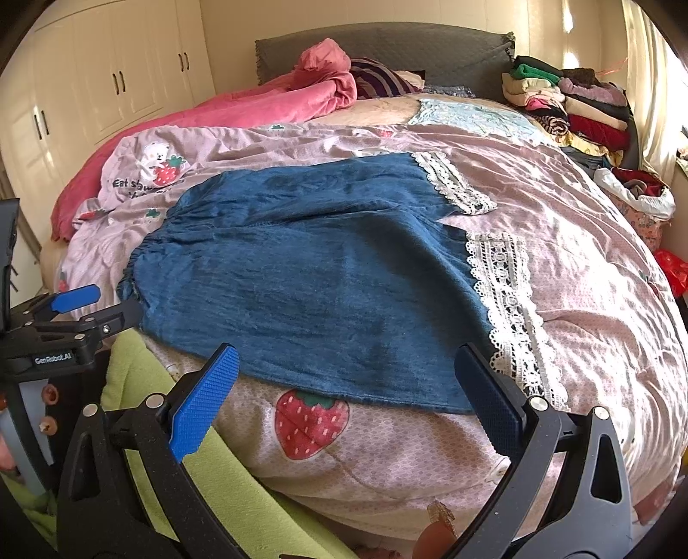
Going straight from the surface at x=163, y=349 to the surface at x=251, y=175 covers 29.4 centimeters.
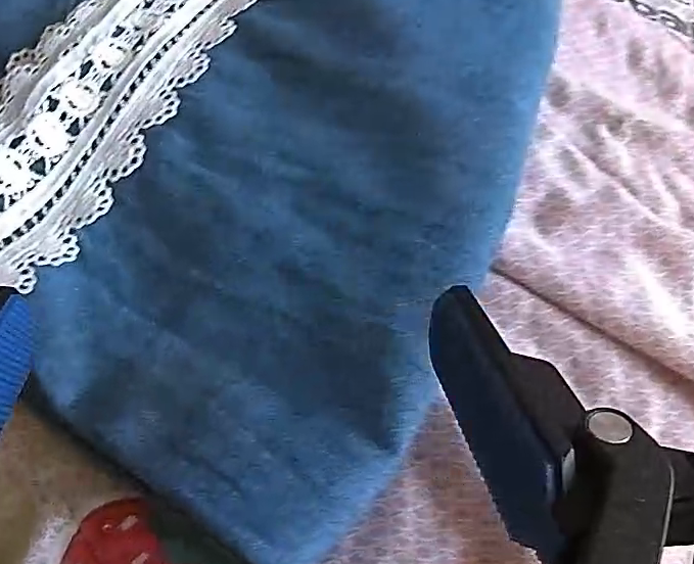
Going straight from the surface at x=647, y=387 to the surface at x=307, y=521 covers 9.8 centimeters.
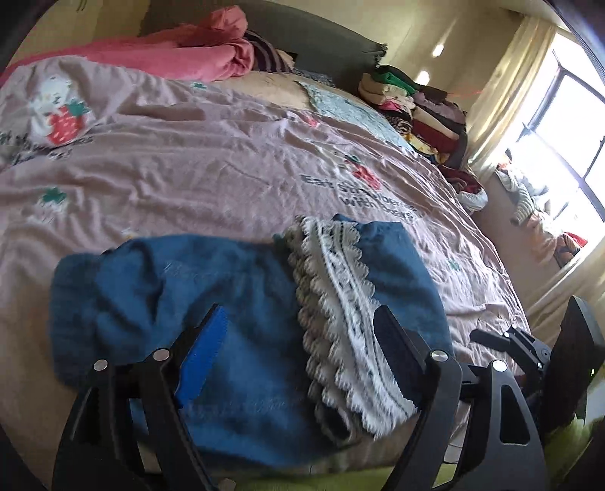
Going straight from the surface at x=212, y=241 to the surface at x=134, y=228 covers 9.1 centimeters.
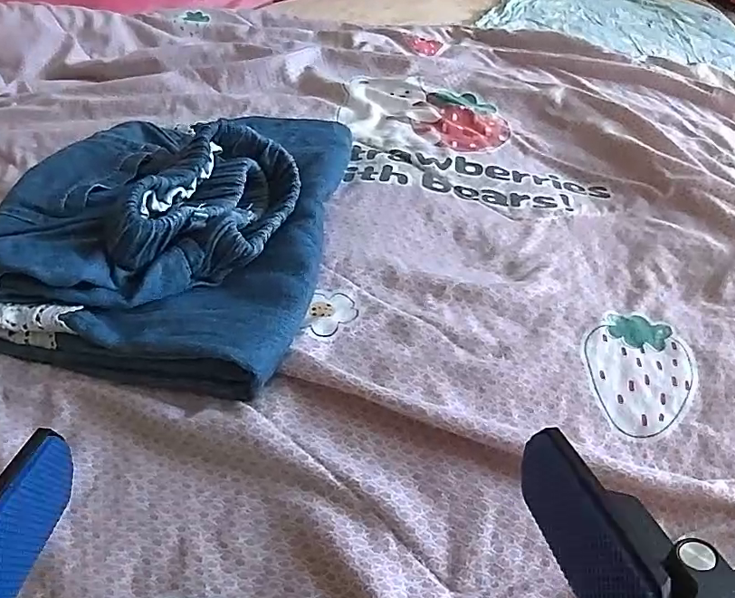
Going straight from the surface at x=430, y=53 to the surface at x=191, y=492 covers 57.0 centimeters.
